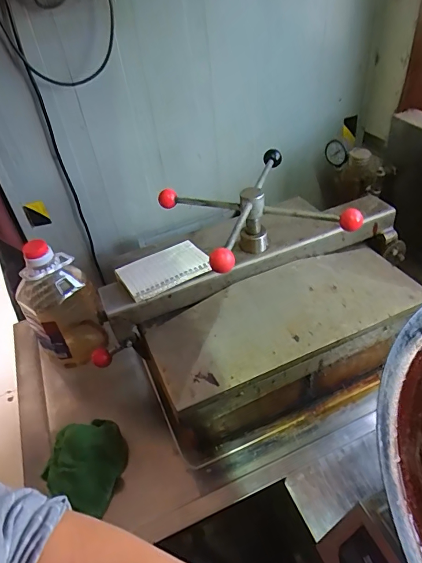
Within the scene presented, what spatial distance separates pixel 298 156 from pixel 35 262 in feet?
2.411

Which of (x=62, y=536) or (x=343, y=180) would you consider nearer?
(x=62, y=536)

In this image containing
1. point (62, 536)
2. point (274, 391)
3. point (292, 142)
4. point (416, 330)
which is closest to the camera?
point (62, 536)

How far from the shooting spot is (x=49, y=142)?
1173 mm

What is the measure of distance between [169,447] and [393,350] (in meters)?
0.431

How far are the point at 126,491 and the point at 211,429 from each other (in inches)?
6.65

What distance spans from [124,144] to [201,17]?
1.088ft

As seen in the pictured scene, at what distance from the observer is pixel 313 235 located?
2.318 ft

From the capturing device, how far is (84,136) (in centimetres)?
97.3

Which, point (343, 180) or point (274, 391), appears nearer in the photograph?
point (274, 391)

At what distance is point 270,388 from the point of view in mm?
612

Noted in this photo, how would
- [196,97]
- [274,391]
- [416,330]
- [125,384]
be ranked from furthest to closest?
1. [196,97]
2. [125,384]
3. [274,391]
4. [416,330]

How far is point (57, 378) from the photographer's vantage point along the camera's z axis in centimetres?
81.9

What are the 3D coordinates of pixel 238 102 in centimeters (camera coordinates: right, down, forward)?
(6.6, -43.4, 97.2)

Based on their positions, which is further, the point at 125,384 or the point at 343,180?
the point at 343,180

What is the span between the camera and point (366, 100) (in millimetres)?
1017

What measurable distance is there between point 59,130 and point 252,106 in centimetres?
48.5

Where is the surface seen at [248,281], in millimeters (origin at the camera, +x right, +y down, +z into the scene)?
(64, 0, 678)

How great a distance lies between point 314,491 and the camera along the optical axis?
23.61 inches

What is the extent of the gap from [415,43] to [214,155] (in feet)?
1.655

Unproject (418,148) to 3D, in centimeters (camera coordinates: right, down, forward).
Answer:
(45.5, -29.2, 88.1)

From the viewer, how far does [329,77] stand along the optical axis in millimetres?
982

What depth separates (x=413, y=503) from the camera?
325 mm
